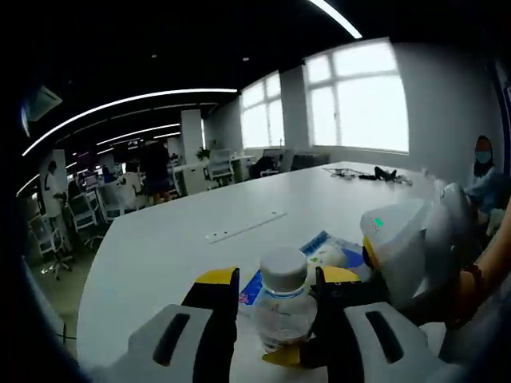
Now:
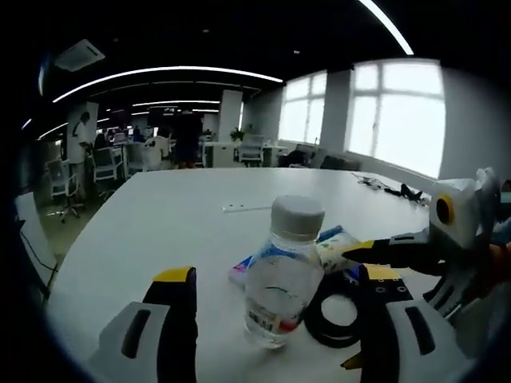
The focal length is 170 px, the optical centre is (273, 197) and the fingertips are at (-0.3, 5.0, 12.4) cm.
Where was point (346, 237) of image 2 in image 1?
[332, 245]
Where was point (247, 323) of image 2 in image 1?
[264, 349]
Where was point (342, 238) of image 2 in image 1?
[328, 248]
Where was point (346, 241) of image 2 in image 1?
[332, 251]
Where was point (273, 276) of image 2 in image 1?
[276, 318]
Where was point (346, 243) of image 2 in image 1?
[332, 254]
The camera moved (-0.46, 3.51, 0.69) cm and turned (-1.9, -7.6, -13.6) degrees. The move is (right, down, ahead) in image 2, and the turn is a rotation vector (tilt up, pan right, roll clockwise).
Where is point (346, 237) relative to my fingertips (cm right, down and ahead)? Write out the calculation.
Same point in image 1: (332, 245)
Lens distortion: too large to triangulate
Depth by eye ~ 26.3 cm
Right of the camera ~ 12.5 cm
Down from the camera ~ 6.8 cm
From the fingertips = (right, down, depth) - fingertips = (12.5, 6.8, 26.3) - (-0.3, 5.0, 12.4) = (12.8, 1.8, 13.9) cm
Between the fingers? no
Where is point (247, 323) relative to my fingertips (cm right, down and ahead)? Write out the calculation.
Same point in image 1: (264, 349)
Lens distortion: too large to triangulate
Depth by eye ~ 13.1 cm
Right of the camera ~ -2.6 cm
Down from the camera ~ 12.4 cm
From the fingertips = (right, down, depth) - fingertips = (-2.6, 12.4, 13.1) - (-0.3, 5.0, 12.4) = (-2.3, 7.4, 0.7) cm
Between the fingers? no
